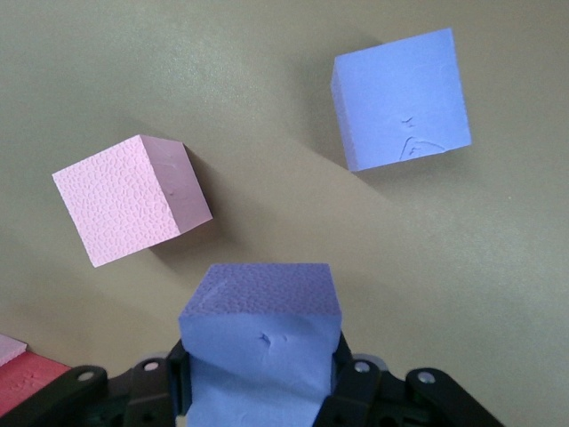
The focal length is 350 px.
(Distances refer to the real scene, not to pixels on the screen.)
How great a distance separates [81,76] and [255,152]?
14.3 cm

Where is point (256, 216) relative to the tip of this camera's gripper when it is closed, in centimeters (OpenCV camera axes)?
(-1.2, -6.3, 9.0)

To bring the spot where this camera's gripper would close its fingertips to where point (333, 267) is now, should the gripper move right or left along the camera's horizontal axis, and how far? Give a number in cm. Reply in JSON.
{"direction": "right", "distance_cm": 4.5}

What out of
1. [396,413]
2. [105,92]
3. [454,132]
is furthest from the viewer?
[105,92]

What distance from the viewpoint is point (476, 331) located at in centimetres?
25.1

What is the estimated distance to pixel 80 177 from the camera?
0.197 metres

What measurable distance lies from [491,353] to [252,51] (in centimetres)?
27.9

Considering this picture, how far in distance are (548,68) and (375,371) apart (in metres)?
0.233

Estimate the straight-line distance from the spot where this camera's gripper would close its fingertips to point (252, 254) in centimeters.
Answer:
10.1

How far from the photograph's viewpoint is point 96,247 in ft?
0.664

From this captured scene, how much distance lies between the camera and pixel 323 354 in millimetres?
123

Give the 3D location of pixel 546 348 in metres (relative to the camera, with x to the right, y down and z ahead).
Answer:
(0.188, 0.095, 0.248)

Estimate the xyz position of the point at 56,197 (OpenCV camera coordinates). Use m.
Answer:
(-0.181, -0.016, 0.268)

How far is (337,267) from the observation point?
25.4 cm

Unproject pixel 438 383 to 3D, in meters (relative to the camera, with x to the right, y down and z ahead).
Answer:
(0.046, 0.050, 0.103)

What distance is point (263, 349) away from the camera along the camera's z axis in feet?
0.405

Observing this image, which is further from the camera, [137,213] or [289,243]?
[289,243]

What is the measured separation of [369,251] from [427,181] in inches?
2.51

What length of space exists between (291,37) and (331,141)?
76 mm

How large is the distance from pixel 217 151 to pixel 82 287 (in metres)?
0.157

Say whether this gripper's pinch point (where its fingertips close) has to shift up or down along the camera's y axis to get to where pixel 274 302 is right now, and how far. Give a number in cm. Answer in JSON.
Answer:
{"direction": "up", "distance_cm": 3.0}

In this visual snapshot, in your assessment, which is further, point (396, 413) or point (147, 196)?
point (147, 196)

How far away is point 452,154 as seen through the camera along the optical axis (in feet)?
0.775

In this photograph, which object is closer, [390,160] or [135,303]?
[390,160]

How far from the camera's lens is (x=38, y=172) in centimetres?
26.6

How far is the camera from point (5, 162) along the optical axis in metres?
0.268

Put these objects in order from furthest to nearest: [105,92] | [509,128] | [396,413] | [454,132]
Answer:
[105,92]
[509,128]
[454,132]
[396,413]
